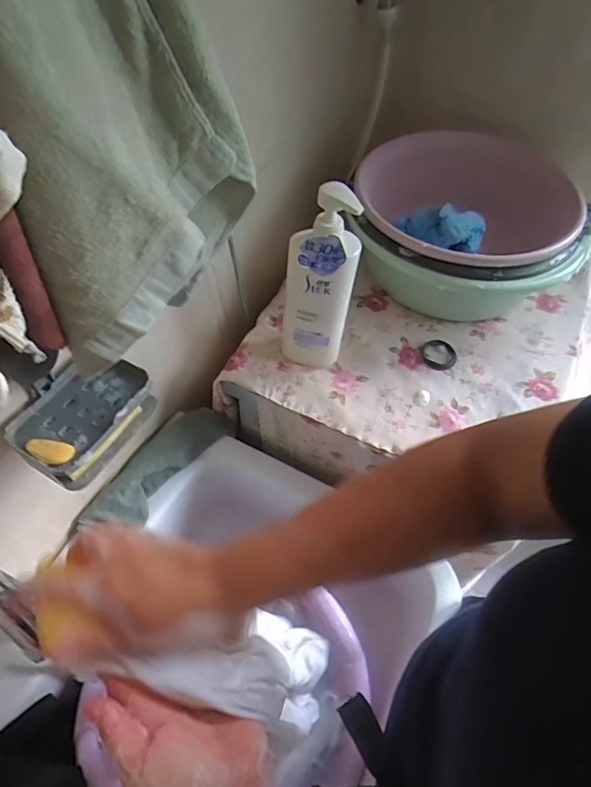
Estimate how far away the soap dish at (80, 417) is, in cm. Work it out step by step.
Opposite edges: (135, 365), (34, 468)
Physical size ≈ 14.9 cm
Size in pixels = sqrt((135 - 34)^2 + (468 - 365)^2) = 144 px
Focal length ≈ 480 px
Depth = focal length * physical size / size in pixels = 480 * 14.9 / 144 = 49.7 cm
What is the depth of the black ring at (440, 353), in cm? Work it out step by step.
Opposite edges: (420, 354), (456, 354)
Physical size ≈ 5.6 cm
Size in pixels = 456 - 420 = 36 px
Depth = focal length * physical size / size in pixels = 480 * 5.6 / 36 = 74.7 cm
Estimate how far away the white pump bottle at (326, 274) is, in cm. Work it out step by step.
Opposite edges: (337, 181), (304, 366)
Physical size ≈ 24.4 cm
Size in pixels = sqrt((337 - 304)^2 + (366 - 181)^2) = 188 px
Depth = focal length * physical size / size in pixels = 480 * 24.4 / 188 = 62.3 cm
